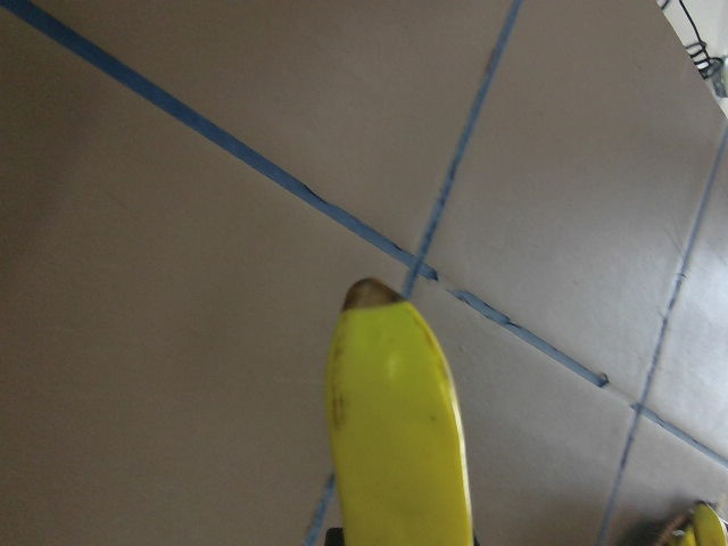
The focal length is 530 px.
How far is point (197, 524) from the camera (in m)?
0.348
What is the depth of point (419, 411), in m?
0.134
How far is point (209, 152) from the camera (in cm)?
32.5
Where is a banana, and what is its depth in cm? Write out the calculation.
Pixel: (395, 429)
Edges: (327, 421), (458, 408)
Apparent size = √((458 − 327)² + (421 − 408)²) = 132 px
Actual size ≈ 3.5 cm
Depth = focal length × actual size ÷ apparent size = 530 × 3.5 ÷ 132 = 14.1 cm
